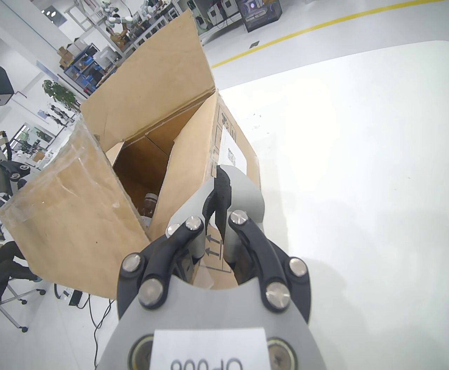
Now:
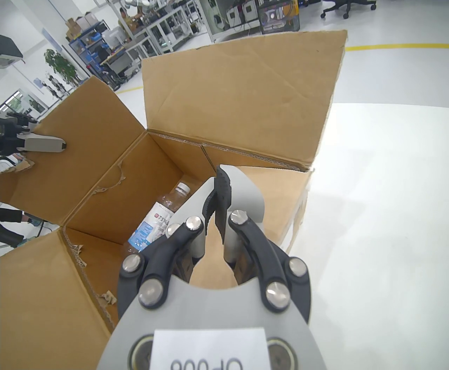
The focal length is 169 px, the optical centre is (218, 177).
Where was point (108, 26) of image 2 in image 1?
[98, 48]
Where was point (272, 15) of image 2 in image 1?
[252, 5]
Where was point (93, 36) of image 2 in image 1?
[85, 60]
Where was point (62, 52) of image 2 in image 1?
[59, 80]
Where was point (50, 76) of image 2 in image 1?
[52, 106]
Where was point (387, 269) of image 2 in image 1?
[392, 215]
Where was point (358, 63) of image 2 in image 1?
[346, 33]
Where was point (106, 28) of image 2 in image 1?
[96, 50]
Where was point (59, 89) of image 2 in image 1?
[62, 117]
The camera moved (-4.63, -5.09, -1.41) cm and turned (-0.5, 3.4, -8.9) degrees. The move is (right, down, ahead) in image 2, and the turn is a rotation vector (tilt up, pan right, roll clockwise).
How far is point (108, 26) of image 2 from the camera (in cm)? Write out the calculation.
Match in image 1: (98, 48)
Lens distortion: too large to triangulate
Depth by eye ≈ 440.9 cm
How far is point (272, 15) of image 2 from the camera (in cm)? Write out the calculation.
Match in image 1: (252, 5)
Lens distortion: too large to triangulate
Depth by eye ≈ 211.4 cm
